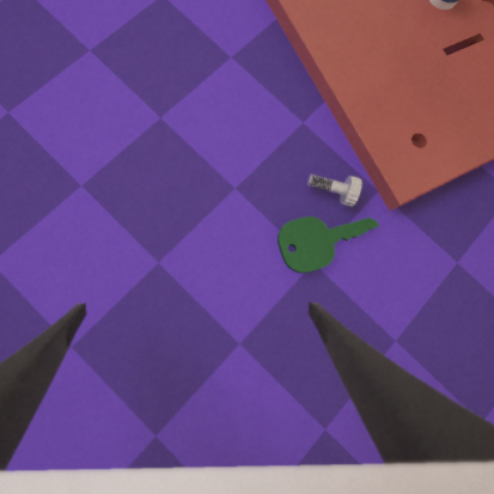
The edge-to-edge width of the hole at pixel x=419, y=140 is 0.8 cm.
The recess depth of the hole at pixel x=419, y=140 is 0.8 cm.
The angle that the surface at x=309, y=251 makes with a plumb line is 90 deg.
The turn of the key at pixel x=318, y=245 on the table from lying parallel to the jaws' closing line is 16 deg.
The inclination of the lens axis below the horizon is 75 deg.
